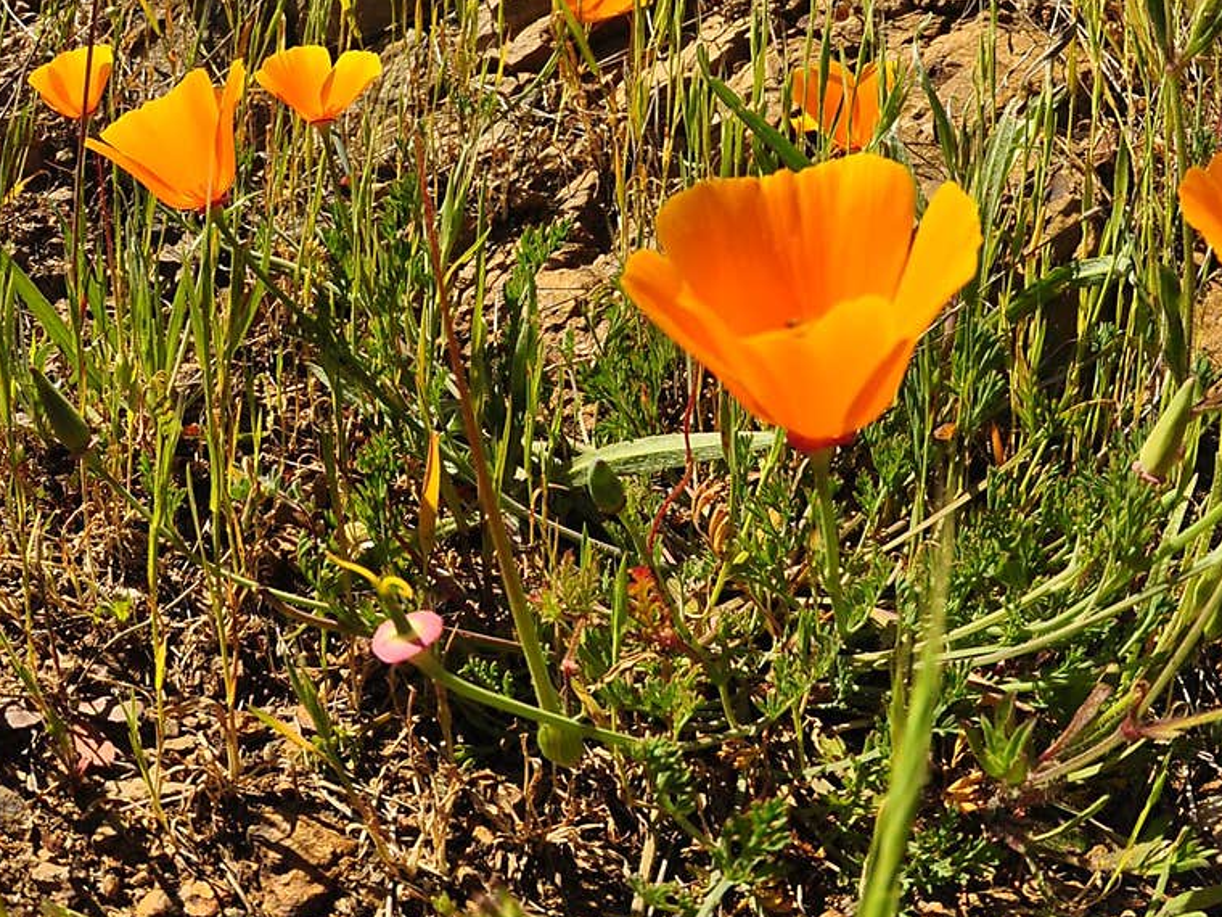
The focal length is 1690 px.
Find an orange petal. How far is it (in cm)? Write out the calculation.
Pixel: (793, 240)
Endpoints: (671, 259), (910, 217)
Size in pixels = √((910 - 671)² + (259 - 217)²) = 243 px
Real size ≈ 4.0 cm
Distance from the camera = focal length × real size / size in pixels = 1690 × 4.0 / 243 = 27.8 cm
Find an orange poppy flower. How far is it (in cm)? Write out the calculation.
Pixel: (806, 287)
Endpoints: (640, 309), (976, 259)
Size in pixels = √((976 - 640)² + (309 - 259)²) = 340 px
Real size ≈ 5.4 cm
Distance from the camera = focal length × real size / size in pixels = 1690 × 5.4 / 340 = 26.8 cm
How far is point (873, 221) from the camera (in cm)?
27.5
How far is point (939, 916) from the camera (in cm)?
36.3
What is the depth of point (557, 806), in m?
0.381
